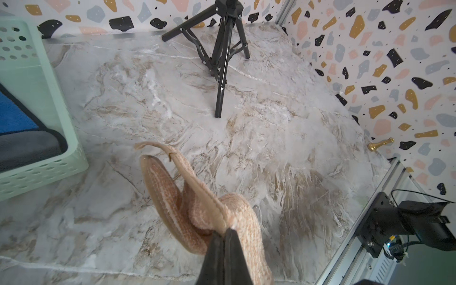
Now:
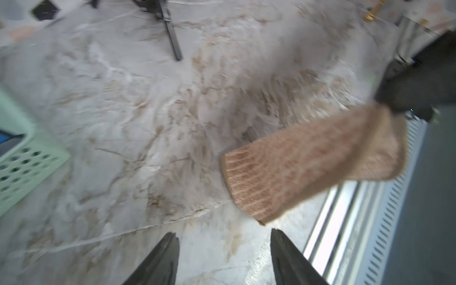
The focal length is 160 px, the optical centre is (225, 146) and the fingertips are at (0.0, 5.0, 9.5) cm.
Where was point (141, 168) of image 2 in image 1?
[147, 208]
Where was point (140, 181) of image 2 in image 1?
[142, 220]
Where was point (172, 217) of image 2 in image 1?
[158, 273]
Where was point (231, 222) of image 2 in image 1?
out of view
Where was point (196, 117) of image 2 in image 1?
[214, 177]
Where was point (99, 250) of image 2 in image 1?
[73, 282]
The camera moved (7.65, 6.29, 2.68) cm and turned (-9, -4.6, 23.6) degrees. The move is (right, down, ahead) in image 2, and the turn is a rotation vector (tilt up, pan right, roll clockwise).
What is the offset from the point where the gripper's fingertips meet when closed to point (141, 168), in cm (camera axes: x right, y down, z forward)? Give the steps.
Match in image 1: (147, 208)
Lens distortion: small
With the camera's turn undone = (147, 208) rotated by (9, 4.6, -23.6) degrees = (189, 201)
Shift in x = 189 − 141 = 48 px
Pixels from centre = 189 − 225 = -36 px
Depth = (focal length × move right − pixels from centre × move ahead) ÷ shift = (160 × 7.65 − (-36) × 2.68) ÷ 48 = (1224 − (-96.48)) ÷ 48 = 1320.48 ÷ 48 = 27.5 cm
Right of the camera ≈ -14.5 cm
Down from the camera ≈ 3.5 cm
Offset = (right, down, depth) − fingertips = (-14.5, 3.5, 27.5) − (0.0, 5.0, 9.5) = (-14.5, -1.5, 18.0) cm
Is that point where the fingertips would close? no
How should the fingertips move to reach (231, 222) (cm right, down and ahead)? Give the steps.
Match in image 1: out of view, so can't triangulate
Depth ≈ 26.7 cm
Right of the camera ≈ 1.0 cm
Down from the camera ≈ 11.8 cm
Offset = (right, down, depth) − fingertips = (1.0, 11.8, 26.7) − (0.0, 5.0, 9.5) = (1.0, 6.8, 17.2) cm
Is that point where the fingertips would close? no
